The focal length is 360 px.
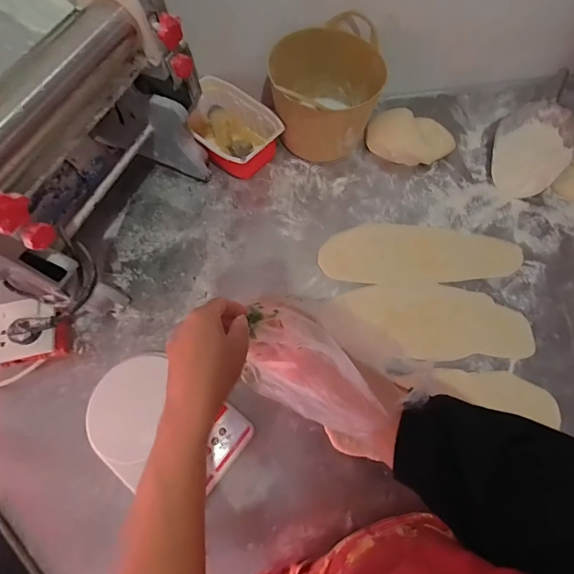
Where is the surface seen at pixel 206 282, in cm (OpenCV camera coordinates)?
(-13.7, -1.1, 62.5)

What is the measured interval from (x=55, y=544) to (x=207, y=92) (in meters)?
0.75

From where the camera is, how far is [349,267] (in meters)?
0.62

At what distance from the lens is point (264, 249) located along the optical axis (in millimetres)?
643

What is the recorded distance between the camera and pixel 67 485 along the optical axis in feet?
1.73

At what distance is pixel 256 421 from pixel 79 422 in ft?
0.83

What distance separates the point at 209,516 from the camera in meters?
0.50

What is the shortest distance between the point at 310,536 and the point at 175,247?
490 mm

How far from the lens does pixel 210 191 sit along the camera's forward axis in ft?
2.28

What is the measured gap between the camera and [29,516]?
517 mm

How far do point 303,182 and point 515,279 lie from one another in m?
0.43

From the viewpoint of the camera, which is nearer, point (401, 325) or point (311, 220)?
point (401, 325)

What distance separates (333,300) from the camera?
61.2 centimetres

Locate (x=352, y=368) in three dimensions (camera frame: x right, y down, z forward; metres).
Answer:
(0.070, 0.085, 0.380)

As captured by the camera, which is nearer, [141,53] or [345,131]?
[141,53]

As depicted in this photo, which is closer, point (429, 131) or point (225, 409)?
point (225, 409)

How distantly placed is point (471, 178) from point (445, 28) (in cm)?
39.8

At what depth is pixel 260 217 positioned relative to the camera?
2.186 feet

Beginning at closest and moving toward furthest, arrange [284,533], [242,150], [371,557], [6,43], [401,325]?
[371,557] → [6,43] → [284,533] → [401,325] → [242,150]

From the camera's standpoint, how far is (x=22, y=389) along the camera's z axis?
565mm

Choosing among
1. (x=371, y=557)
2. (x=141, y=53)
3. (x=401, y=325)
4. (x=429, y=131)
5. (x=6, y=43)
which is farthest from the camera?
(x=429, y=131)

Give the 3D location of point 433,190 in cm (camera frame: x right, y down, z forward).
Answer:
(29.1, -19.3, 68.1)

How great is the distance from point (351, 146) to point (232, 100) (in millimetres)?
253
